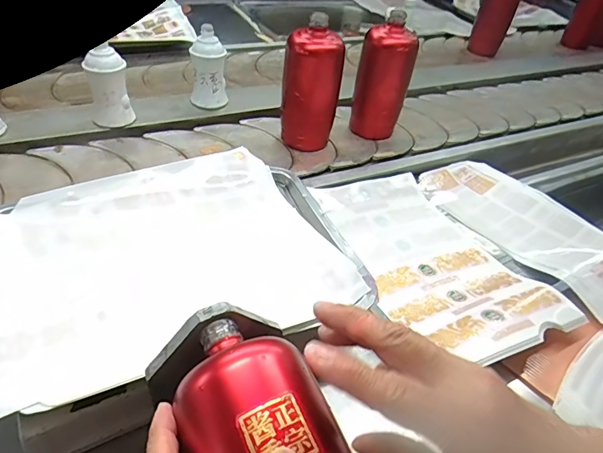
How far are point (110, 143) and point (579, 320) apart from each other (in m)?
0.639

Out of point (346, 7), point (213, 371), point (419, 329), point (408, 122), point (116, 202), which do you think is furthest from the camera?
point (346, 7)

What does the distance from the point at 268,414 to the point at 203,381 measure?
0.162ft

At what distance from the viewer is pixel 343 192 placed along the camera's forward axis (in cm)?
59.5

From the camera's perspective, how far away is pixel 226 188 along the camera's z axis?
0.534 m

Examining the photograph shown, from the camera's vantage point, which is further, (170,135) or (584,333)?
(170,135)

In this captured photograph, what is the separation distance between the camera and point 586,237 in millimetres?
563

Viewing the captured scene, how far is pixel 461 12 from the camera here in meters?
1.720

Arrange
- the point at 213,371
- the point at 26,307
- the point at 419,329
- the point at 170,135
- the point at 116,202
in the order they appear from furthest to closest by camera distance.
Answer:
the point at 170,135
the point at 116,202
the point at 419,329
the point at 26,307
the point at 213,371

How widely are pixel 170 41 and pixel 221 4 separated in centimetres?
49.3

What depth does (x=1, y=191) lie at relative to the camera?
0.541 metres

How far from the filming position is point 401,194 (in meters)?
0.632

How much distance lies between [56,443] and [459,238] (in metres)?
0.489

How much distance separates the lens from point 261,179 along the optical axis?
1.817 ft

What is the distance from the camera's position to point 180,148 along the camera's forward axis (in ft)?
2.173

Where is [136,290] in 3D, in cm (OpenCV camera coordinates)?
(-15.3, 5.9, 40.7)

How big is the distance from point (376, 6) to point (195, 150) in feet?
4.680

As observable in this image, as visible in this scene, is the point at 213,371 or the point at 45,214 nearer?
the point at 213,371

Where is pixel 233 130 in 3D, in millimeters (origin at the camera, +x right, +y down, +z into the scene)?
(-111, -155, 710)

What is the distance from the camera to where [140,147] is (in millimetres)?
649

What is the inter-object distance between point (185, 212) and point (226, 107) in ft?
1.103

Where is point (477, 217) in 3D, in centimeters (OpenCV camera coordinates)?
(24.9, -1.3, 62.2)

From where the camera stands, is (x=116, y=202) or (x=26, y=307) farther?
(x=116, y=202)
